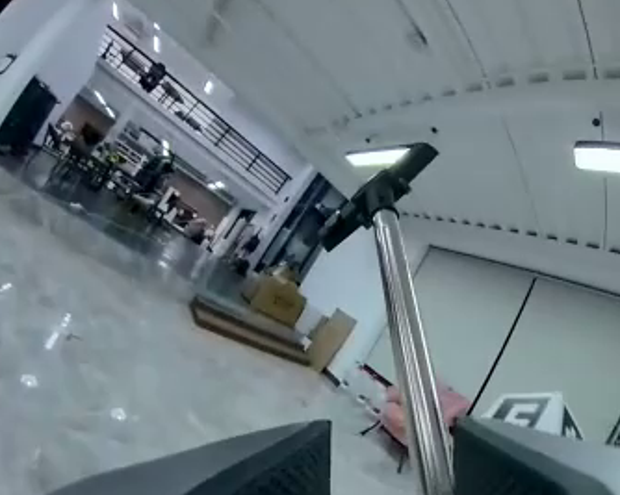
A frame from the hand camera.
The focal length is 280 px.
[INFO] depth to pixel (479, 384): 2290 mm
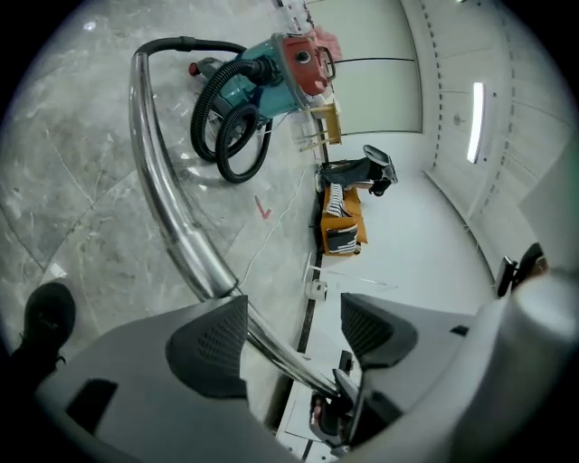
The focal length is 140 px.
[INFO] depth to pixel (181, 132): 297 mm
